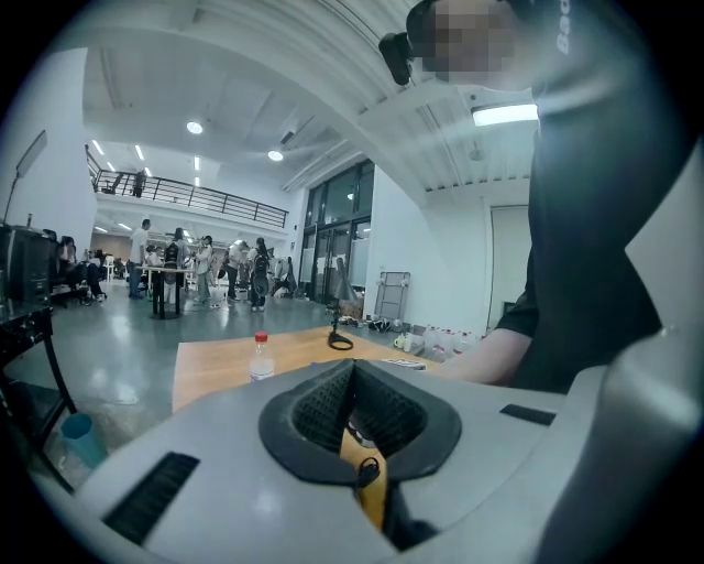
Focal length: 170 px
**Question:** Does the surface at 415,322 or the surface at 457,253 sit farther from the camera?
**Answer:** the surface at 415,322

**Question:** Give the depth of the surface at 374,248 relative to the camera. I need it in m.
**Answer:** 3.38 m

**Question:** Say the depth of the surface at 219,232. I need it in m.
**Answer:** 4.23 m

**Question:** i need the depth for the surface at 296,138
I need it in m.
**Answer:** 3.46 m

**Question:** Would the surface at 444,221 be more than 4.1 m from the camera in this shot?
**Answer:** no

**Question:** I'd like the distance from the camera to the surface at 391,132. I need it in m.
**Answer:** 1.48 m

